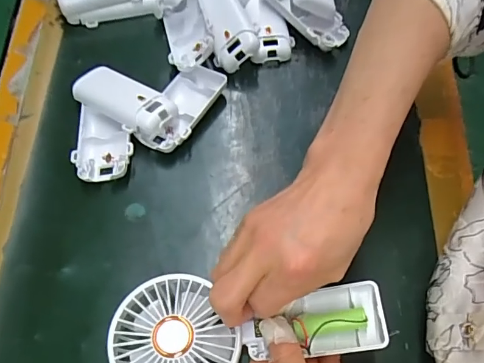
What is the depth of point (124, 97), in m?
0.36
